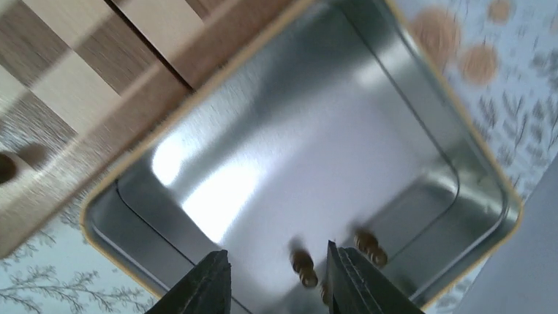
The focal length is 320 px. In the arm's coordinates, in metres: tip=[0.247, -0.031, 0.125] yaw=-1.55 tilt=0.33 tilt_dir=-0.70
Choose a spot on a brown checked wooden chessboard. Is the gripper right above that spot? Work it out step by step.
Brown checked wooden chessboard: pixel (96, 49)
Spot straight below the gripper: (249, 173)
Gap right in the image: about -0.076 m
Gap up in the image: about 0.076 m
Image right, in the arm's axes = (cos(yaw), sin(yaw)) = (cos(-1.55), sin(-1.55)) = (0.021, -1.000)
Image up, in the arm's axes = (-sin(yaw), cos(yaw)) = (1.000, 0.021)
Move = gap right * image right + gap up * image up = -0.076 * (0.021, -1.000) + 0.076 * (1.000, 0.021) = (0.074, 0.078) m
Target = tip + move = (0.247, -0.031) + (0.074, 0.078) = (0.321, 0.047) m
Length of the move = sqrt(0.074^2 + 0.078^2) = 0.108 m
Lined up (within 0.02 m)? 0.108 >= 0.02, so no
